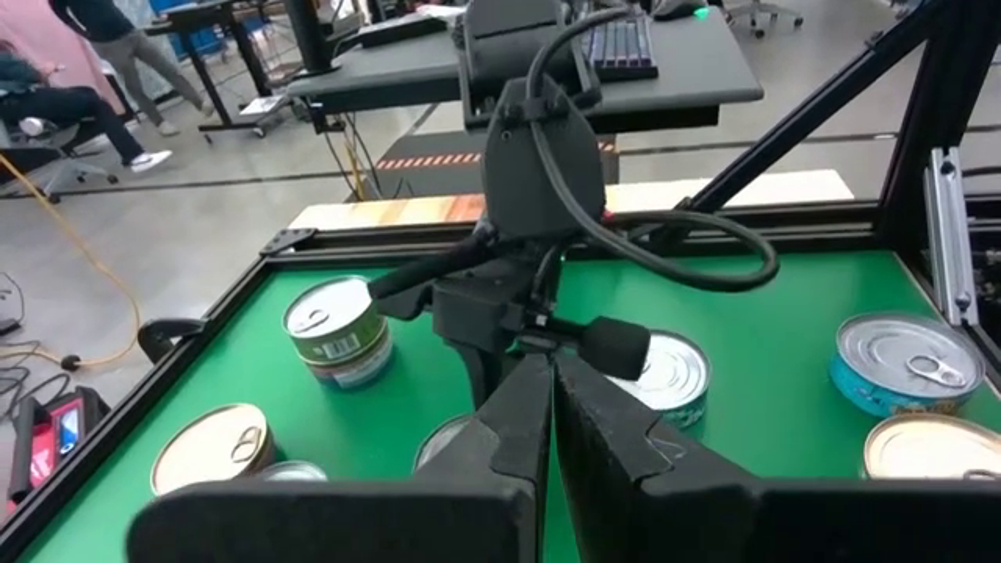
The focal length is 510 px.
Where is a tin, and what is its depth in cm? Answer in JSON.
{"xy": [221, 448], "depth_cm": 38.4}
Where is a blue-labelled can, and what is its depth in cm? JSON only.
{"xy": [904, 365], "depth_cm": 34.9}
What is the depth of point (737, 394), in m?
0.391
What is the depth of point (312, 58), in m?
0.906
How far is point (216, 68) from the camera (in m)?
4.695
